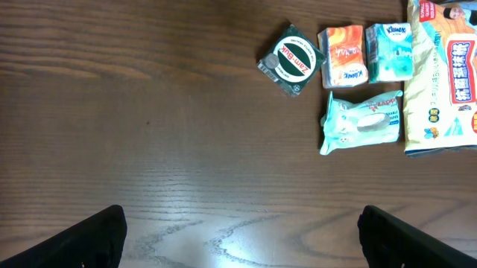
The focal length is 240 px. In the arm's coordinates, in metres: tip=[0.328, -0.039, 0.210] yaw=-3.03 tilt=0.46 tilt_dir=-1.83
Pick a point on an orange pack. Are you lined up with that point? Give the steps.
Orange pack: at (340, 40)
Spot straight below the gripper: (209, 156)
Offset right in the picture ≈ 0.158 m
Offset up in the picture ≈ 0.145 m
Picture right, in the arm's axes = (cos(yaw), sin(yaw)) = (cos(-3.03), sin(-3.03)) = (-0.994, -0.111)
Picture up, in the arm's axes = (-sin(yaw), cos(yaw)) = (0.111, -0.994)
Move = offset right · picture right + offset up · picture up = 0.158 · (-0.994, -0.111) + 0.145 · (0.111, -0.994) = (-0.141, -0.162) m
Goal = tip + move = (0.328, -0.039) + (-0.141, -0.162) = (0.187, -0.201) m
Length of the move = √((-0.141)² + (-0.162)²) = 0.215 m
Lined up (within 0.02 m)? 0.215 ≥ 0.02, so no
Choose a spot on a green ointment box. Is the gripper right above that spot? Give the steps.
Green ointment box: at (292, 62)
Spot straight below the gripper: (209, 156)
Offset right in the picture ≈ 0.099 m
Offset up in the picture ≈ 0.117 m
Picture right, in the arm's axes = (cos(yaw), sin(yaw)) = (cos(-3.03), sin(-3.03)) = (-0.994, -0.111)
Picture up, in the arm's axes = (-sin(yaw), cos(yaw)) = (0.111, -0.994)
Move = offset right · picture right + offset up · picture up = 0.099 · (-0.994, -0.111) + 0.117 · (0.111, -0.994) = (-0.085, -0.127) m
Goal = tip + move = (0.328, -0.039) + (-0.085, -0.127) = (0.243, -0.166) m
Length of the move = √((-0.085)² + (-0.127)²) = 0.153 m
Lined up (within 0.02 m)? 0.153 ≥ 0.02, so no
